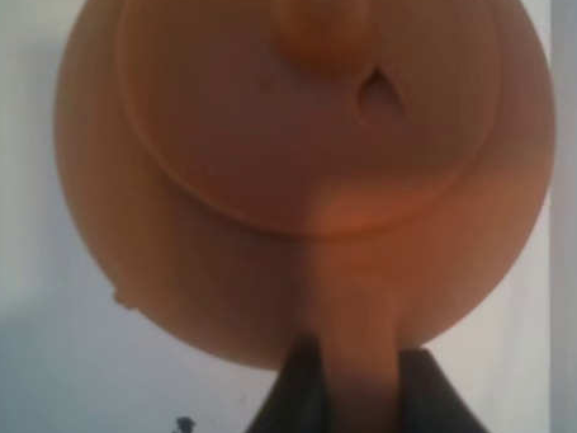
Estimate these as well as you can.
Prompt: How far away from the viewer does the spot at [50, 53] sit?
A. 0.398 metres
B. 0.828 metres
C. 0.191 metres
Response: C

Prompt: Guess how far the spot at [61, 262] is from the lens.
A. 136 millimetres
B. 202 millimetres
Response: B

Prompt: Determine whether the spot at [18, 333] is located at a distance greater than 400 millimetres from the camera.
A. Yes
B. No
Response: B

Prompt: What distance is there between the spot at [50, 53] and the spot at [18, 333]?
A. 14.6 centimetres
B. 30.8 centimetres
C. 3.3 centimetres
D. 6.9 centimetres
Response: D

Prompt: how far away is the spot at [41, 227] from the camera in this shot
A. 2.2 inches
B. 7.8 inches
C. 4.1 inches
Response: B

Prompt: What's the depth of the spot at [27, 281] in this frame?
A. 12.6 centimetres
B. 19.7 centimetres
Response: B

